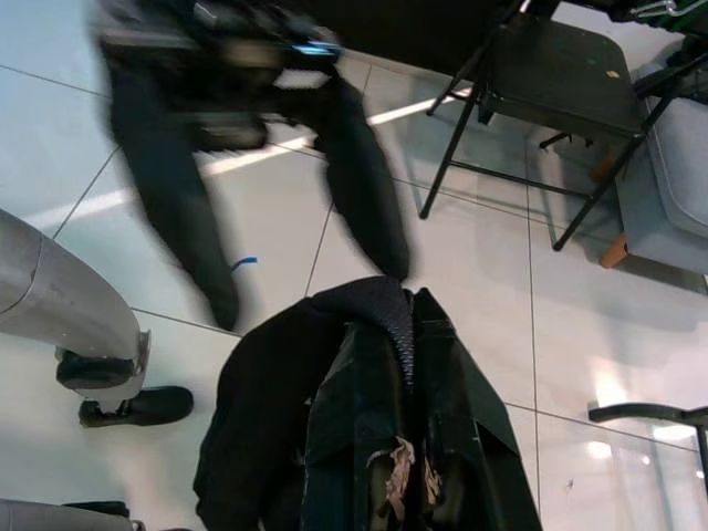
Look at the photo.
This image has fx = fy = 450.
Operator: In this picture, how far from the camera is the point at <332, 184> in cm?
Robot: about 17.5 cm
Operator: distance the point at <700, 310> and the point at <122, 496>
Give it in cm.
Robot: about 135.9 cm
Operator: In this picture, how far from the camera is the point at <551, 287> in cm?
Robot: about 111.0 cm
